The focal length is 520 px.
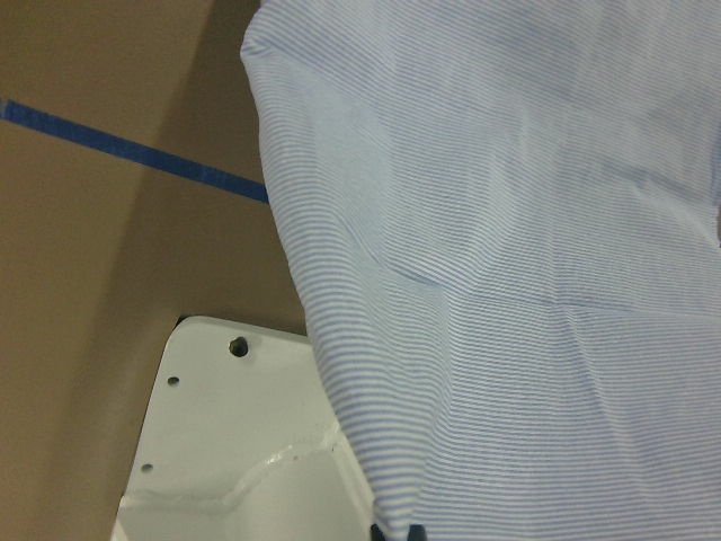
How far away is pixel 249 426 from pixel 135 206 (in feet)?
0.490

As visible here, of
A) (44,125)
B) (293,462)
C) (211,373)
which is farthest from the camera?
(293,462)

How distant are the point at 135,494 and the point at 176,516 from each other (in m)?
0.029

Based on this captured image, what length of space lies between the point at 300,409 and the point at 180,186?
0.156 m

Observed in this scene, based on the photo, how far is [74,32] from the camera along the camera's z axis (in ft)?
0.841

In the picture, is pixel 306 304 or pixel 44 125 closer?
pixel 306 304

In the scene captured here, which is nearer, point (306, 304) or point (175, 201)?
point (306, 304)

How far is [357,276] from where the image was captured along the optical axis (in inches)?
7.05

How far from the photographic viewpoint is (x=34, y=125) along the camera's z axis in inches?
10.32

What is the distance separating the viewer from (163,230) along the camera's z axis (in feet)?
0.962

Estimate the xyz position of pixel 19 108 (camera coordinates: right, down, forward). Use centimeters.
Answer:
(-16.9, -8.2, 25.8)

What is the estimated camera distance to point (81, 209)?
27.9 cm

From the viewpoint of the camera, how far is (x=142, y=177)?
0.283m

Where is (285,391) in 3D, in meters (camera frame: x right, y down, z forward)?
(-0.048, 0.074, 0.331)

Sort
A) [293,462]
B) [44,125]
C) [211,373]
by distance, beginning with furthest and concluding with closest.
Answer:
[293,462] > [211,373] > [44,125]

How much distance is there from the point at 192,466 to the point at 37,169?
0.192 meters

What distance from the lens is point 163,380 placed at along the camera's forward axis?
1.011 ft

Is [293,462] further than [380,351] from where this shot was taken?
Yes

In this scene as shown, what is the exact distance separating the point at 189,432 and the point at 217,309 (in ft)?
0.256

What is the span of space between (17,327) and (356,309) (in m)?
0.222

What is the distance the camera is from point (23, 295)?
0.924 ft

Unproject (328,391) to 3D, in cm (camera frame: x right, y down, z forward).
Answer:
(-1.0, 3.6, 15.8)

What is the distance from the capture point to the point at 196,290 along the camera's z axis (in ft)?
1.008
